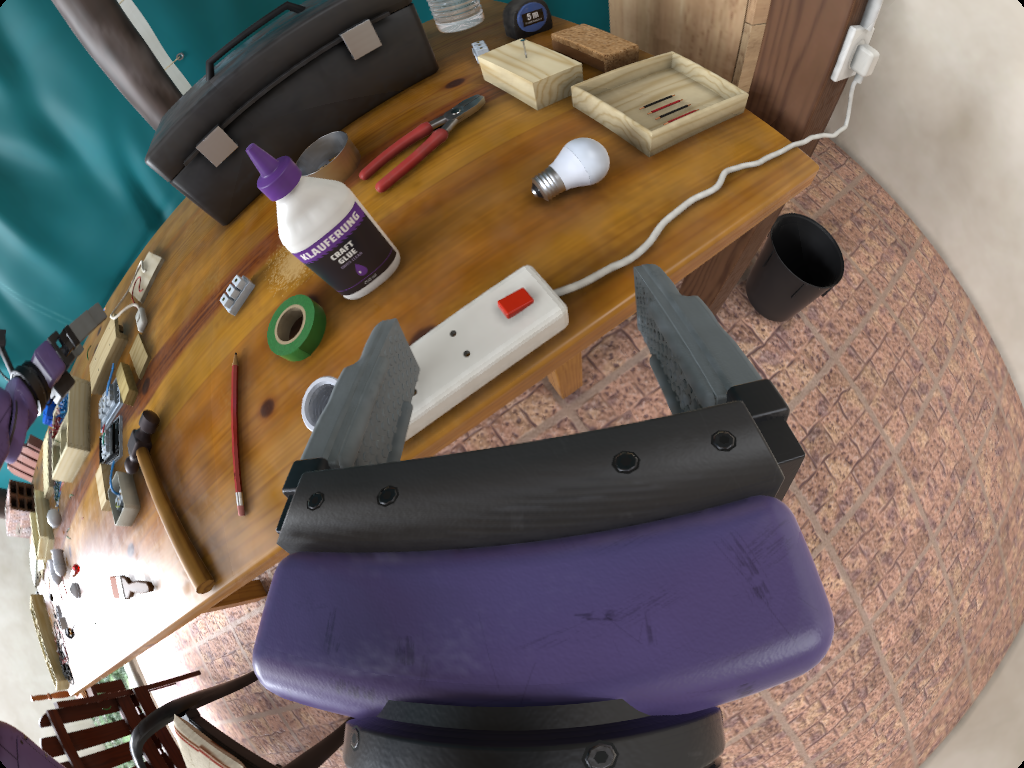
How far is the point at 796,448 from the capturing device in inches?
2.45

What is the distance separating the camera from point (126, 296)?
0.48 metres

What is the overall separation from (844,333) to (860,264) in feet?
1.13

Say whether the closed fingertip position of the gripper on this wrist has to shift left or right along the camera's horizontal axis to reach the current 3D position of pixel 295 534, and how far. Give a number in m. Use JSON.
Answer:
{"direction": "left", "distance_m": 0.046}

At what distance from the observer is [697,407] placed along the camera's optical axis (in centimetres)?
9.4

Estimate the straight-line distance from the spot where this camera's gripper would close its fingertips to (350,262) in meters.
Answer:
0.20

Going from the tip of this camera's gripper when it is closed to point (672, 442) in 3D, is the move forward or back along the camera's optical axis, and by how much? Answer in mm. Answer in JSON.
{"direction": "back", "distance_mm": 90}

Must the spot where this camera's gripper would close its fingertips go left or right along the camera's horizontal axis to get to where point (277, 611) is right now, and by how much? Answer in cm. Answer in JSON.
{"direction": "left", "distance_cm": 4.4}

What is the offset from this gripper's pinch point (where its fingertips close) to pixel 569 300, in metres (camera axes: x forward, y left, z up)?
(0.137, -0.042, 0.039)

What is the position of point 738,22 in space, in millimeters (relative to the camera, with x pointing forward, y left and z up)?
(435, -469, 748)

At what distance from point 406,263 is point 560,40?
0.39 metres

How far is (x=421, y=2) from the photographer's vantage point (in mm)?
793

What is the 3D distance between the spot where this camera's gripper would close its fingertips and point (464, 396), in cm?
13.2

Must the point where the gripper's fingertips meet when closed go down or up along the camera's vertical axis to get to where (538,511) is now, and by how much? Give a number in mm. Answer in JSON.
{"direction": "down", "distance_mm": 46}

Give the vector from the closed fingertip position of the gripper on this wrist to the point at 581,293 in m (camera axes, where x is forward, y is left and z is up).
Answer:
(0.136, -0.051, 0.044)

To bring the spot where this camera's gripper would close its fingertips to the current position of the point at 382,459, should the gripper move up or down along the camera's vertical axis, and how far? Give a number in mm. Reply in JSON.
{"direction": "down", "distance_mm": 50}

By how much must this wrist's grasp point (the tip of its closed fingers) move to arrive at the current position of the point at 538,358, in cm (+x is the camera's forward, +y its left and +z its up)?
(12.9, -1.7, -0.7)

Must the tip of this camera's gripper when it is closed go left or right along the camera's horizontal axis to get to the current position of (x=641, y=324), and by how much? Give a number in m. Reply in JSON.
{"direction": "right", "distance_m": 0.048}

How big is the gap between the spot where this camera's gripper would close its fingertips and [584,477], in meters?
0.10

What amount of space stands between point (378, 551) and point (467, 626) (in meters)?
0.02
